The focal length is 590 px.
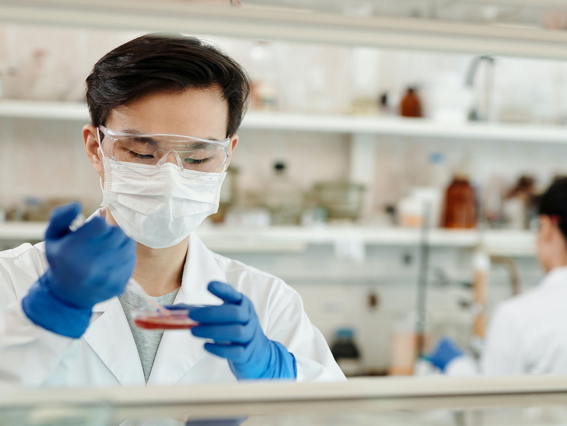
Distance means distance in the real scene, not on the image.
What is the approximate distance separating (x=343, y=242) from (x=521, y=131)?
99cm

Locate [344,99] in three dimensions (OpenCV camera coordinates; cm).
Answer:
(29, -54, 283)

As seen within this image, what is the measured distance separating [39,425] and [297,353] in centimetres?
56

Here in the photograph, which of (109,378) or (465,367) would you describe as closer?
(109,378)

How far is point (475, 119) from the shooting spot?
2.82 metres

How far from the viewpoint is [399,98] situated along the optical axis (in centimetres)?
281

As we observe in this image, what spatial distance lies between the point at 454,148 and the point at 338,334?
1094mm

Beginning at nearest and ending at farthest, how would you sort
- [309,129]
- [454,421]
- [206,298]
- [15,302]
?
[454,421] < [15,302] < [206,298] < [309,129]

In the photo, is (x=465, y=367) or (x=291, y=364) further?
(x=465, y=367)

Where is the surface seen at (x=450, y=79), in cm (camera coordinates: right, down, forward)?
(76, -61, 270)

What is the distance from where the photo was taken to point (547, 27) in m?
0.48

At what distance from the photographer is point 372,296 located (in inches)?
113

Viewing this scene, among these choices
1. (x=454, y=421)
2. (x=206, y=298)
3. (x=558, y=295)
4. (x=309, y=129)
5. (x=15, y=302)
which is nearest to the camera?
(x=454, y=421)

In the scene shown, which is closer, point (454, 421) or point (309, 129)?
point (454, 421)

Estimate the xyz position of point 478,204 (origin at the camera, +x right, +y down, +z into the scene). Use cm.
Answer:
(96, -4, 290)

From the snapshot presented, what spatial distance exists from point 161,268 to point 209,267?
0.09 m

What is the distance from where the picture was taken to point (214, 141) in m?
0.92

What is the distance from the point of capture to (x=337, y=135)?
9.30ft

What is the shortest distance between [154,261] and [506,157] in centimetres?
241

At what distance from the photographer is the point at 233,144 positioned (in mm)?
1029

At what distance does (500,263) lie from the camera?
2.95 m

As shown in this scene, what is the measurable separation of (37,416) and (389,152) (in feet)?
8.51

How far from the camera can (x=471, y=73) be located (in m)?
2.85
